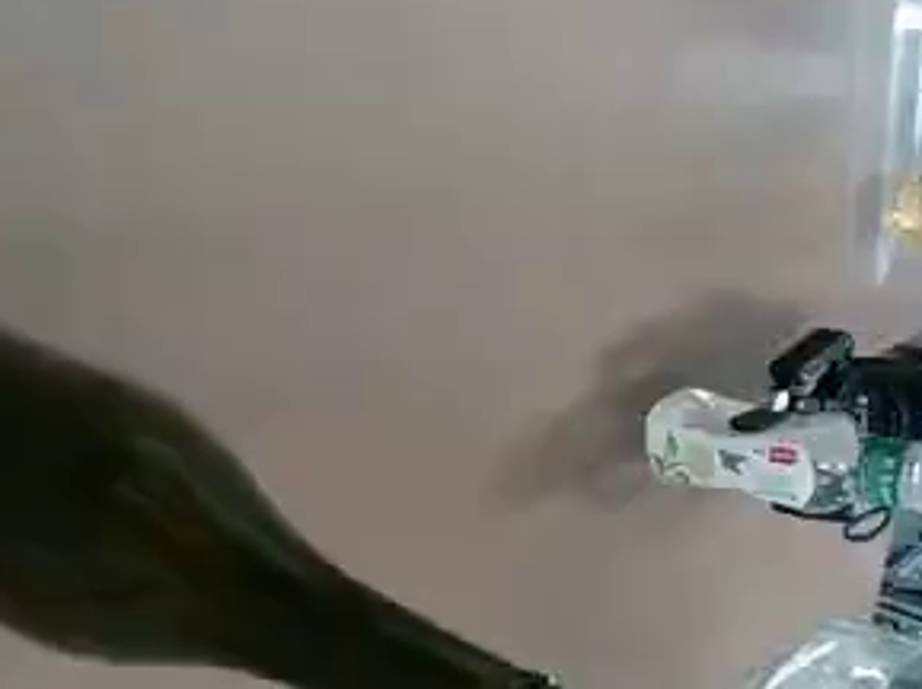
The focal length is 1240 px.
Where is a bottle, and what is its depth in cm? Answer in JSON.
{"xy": [46, 489], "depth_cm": 35.8}
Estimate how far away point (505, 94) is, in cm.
69.2
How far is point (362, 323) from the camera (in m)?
0.648
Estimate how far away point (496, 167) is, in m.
0.702
